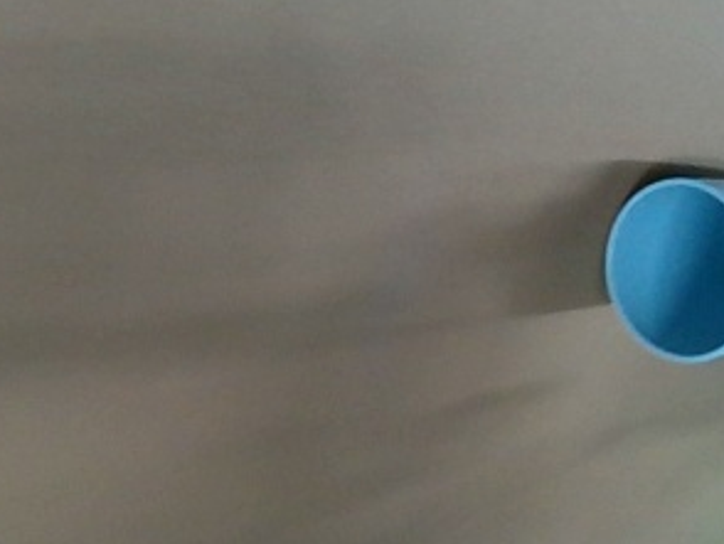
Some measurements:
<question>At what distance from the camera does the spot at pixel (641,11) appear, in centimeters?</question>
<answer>Close to 39.2 cm.</answer>
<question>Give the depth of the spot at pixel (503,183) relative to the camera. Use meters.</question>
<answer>0.409 m or so.</answer>
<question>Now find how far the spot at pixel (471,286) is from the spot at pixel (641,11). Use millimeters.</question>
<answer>I get 135 mm.</answer>
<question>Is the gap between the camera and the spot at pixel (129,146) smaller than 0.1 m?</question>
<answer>No.</answer>
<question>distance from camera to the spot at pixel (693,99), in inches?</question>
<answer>The depth is 17.1 in.</answer>
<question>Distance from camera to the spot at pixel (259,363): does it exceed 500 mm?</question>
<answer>No.</answer>
